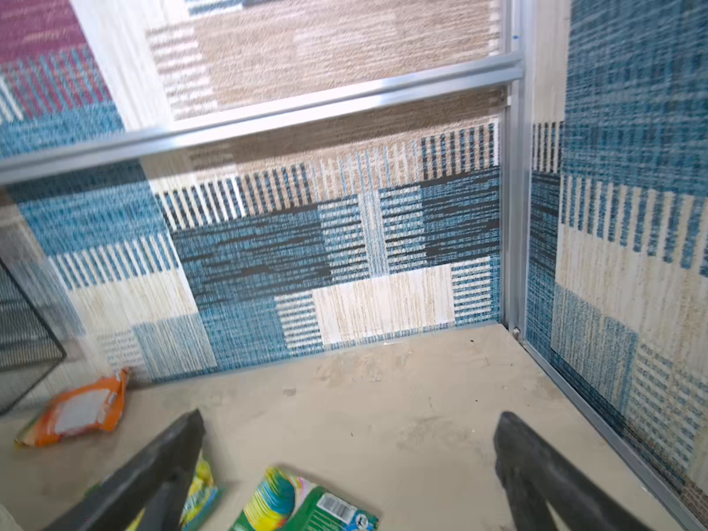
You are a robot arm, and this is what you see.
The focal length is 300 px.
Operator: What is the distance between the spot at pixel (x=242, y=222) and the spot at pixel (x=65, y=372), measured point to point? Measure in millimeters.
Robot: 456
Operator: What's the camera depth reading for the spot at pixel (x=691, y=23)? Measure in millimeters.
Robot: 226
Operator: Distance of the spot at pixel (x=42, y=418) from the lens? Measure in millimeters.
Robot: 463
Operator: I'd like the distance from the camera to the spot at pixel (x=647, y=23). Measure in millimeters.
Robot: 255
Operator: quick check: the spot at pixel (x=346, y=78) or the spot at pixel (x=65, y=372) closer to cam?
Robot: spot at pixel (x=346, y=78)
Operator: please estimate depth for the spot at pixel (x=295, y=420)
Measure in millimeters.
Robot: 422
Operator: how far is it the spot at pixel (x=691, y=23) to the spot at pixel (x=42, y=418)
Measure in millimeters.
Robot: 877
